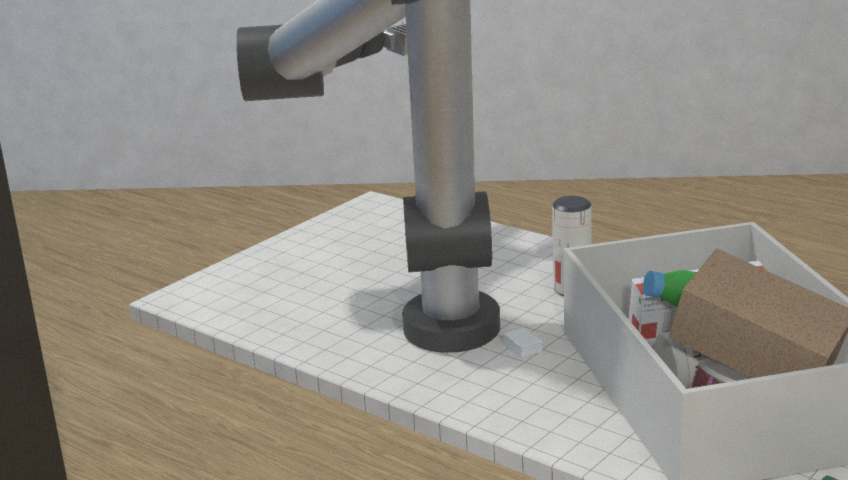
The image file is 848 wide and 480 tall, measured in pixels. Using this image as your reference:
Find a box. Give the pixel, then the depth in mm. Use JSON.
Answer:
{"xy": [757, 319], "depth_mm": 1316}

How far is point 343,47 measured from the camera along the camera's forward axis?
1546 millimetres

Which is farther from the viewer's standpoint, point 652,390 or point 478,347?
point 478,347

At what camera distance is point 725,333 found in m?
1.341

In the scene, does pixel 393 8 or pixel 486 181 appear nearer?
pixel 393 8

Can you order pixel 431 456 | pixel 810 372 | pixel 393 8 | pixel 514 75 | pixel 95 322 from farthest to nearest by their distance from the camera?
pixel 514 75 > pixel 95 322 > pixel 431 456 > pixel 393 8 > pixel 810 372

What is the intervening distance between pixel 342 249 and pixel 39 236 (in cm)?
248.2

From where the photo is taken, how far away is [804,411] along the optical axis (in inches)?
50.64

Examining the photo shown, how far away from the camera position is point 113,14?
425.5cm

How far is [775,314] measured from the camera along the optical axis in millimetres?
1326

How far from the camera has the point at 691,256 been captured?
1.625 m

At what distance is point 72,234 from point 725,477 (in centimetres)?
320.8

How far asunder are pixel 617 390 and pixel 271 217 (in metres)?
2.836

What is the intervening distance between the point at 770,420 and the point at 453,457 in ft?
5.136

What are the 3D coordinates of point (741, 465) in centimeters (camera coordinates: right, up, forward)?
(32.9, -23.4, 129.5)

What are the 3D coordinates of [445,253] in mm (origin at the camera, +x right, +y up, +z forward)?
(27, -17, 1565)

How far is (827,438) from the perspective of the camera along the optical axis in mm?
1306

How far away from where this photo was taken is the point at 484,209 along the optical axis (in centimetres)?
156.4
